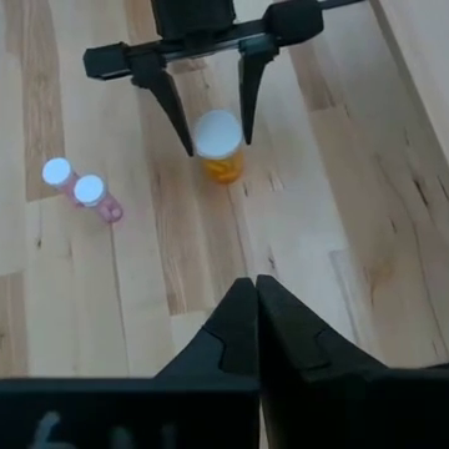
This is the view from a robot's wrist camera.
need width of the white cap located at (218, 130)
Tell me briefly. It's about 4.0 centimetres across.
